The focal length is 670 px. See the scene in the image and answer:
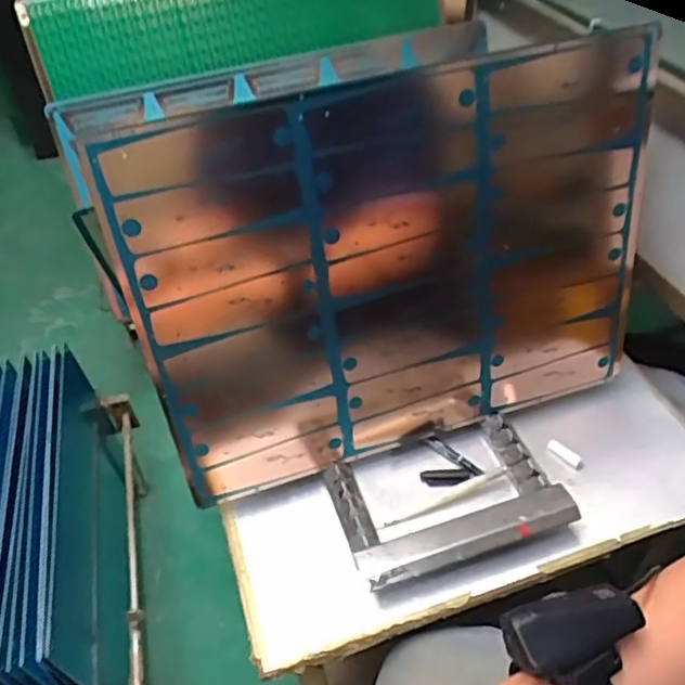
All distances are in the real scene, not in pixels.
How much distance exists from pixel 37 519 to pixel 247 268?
1.654 feet

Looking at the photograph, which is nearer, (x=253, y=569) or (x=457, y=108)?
(x=457, y=108)

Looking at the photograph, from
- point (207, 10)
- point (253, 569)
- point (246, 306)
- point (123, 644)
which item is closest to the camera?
point (246, 306)

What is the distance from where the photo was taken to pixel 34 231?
175.0cm

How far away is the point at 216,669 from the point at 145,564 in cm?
21.1

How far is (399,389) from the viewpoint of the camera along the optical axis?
62.6 cm

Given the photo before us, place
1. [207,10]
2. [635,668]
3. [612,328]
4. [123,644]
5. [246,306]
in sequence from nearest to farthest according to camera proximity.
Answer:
1. [635,668]
2. [246,306]
3. [612,328]
4. [207,10]
5. [123,644]

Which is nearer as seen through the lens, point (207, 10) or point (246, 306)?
point (246, 306)

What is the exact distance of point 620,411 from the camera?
0.69 m

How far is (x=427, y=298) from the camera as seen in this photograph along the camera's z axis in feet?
1.96

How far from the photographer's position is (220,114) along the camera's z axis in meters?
0.46

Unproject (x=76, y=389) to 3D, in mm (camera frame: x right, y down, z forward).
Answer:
(-432, 76, 1092)

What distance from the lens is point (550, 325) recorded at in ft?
2.12

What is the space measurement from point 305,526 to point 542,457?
23.9cm

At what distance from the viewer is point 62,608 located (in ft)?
2.87

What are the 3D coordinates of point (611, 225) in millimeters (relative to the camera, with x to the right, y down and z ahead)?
(243, -105, 607)

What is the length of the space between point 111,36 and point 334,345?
500mm

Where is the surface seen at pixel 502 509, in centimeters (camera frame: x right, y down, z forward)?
(13.9, 14.6, 58.7)

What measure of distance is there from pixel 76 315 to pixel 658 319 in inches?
48.16

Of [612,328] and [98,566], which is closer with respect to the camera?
[612,328]

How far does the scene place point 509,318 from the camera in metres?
0.63

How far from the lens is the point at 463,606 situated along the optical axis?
0.56 meters

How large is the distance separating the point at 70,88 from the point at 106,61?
2.13 inches
